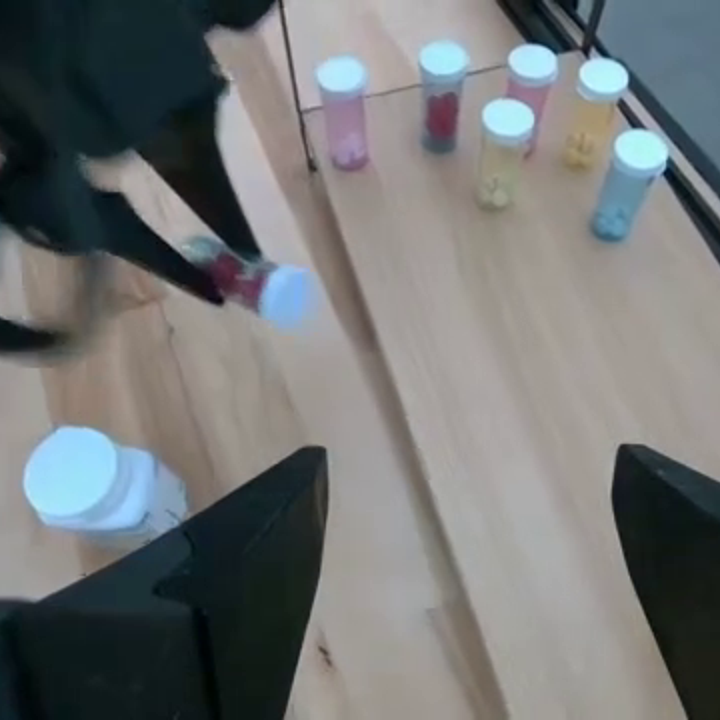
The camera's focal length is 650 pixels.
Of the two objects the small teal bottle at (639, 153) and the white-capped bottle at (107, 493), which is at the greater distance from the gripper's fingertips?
small teal bottle
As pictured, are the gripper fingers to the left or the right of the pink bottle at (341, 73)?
right
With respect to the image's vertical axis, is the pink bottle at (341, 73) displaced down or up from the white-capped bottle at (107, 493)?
up
